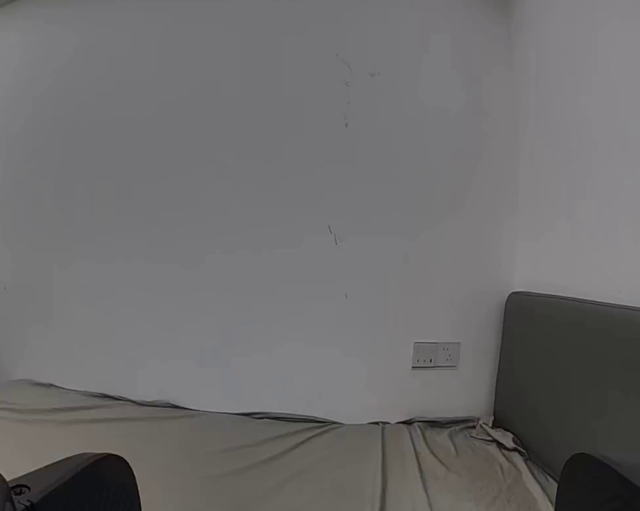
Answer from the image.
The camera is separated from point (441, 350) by 124.8 cm.
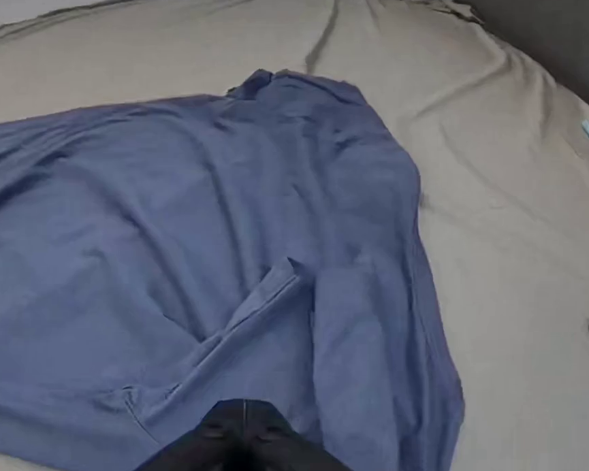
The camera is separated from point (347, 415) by 22.2 cm.
